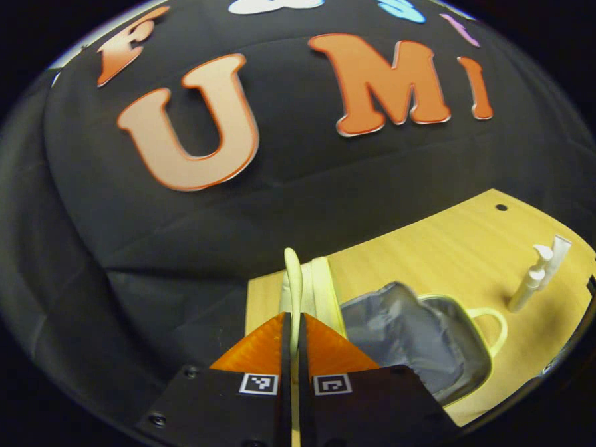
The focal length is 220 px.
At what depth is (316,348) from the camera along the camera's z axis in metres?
0.087

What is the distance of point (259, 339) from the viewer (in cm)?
9.4

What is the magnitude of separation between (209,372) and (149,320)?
0.731 metres

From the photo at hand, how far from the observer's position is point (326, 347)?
0.087 m

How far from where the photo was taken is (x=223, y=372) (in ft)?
0.192

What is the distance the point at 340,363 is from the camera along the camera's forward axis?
0.238 feet

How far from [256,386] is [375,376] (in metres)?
0.044

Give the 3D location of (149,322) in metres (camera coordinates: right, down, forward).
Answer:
(-0.509, 0.384, 0.521)

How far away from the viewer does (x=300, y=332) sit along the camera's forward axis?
0.105 metres

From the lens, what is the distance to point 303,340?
0.314ft

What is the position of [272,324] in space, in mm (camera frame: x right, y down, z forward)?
(-15, 68, 114)

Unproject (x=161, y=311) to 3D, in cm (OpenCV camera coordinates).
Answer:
(-45.2, 32.9, 54.2)

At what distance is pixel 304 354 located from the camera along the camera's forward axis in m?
0.081

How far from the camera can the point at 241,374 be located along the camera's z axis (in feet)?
0.195
